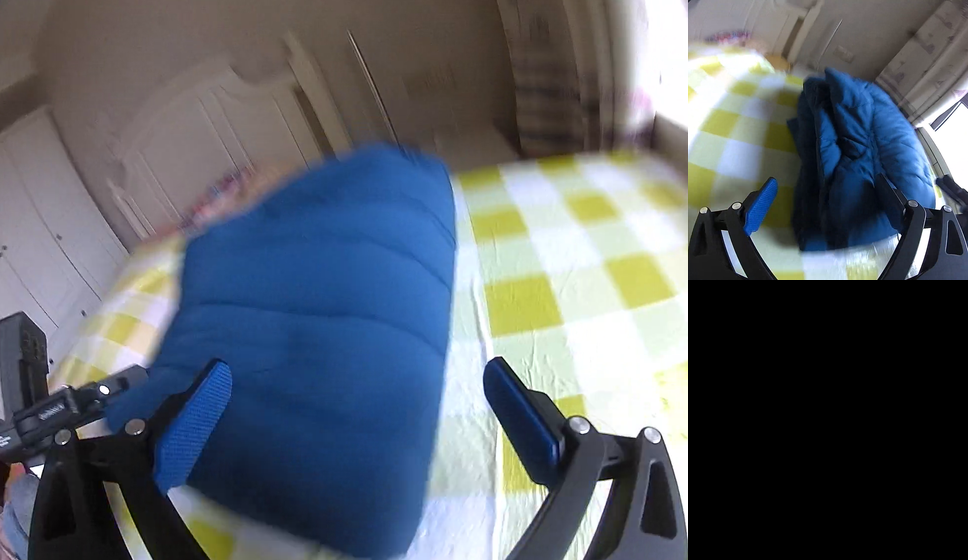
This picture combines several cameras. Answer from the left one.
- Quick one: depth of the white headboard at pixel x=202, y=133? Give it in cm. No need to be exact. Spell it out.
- One hundred thirteen centimetres
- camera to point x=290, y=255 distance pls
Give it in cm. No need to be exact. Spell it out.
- Eighteen centimetres
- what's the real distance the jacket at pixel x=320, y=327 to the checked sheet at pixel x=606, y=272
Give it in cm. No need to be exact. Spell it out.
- Twenty-three centimetres
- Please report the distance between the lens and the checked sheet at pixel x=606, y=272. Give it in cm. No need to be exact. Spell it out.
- Eighteen centimetres
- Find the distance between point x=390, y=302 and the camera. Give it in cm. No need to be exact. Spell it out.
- Fifteen centimetres
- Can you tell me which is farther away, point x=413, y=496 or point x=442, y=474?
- Point x=442, y=474
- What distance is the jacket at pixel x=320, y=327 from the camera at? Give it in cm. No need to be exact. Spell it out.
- Fourteen centimetres
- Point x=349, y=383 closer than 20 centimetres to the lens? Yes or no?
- Yes
